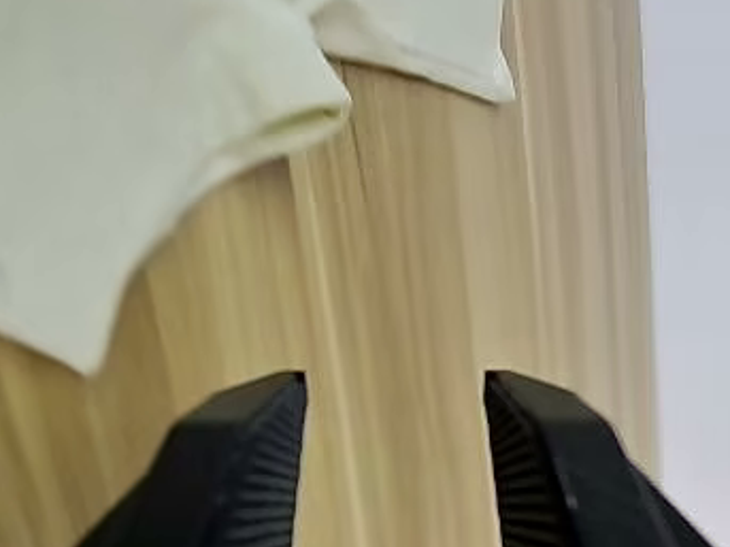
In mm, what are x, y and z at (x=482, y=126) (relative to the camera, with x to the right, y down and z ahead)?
(55, -68, 315)

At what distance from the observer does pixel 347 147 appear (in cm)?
22.3

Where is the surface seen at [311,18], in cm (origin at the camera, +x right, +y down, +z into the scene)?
(-1.6, -7.5, 20.0)

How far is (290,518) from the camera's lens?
0.265 feet

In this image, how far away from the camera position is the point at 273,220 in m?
0.188

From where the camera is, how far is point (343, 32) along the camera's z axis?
22.0cm

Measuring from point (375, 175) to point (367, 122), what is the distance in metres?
0.019

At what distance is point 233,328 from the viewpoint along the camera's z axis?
0.170m

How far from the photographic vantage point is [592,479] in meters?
0.065

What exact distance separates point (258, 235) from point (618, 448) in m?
0.130

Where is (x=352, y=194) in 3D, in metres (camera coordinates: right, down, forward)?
(-0.005, -0.027, 0.225)

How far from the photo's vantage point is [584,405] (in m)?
0.077

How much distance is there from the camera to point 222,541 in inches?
2.36

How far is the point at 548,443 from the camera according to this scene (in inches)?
2.72
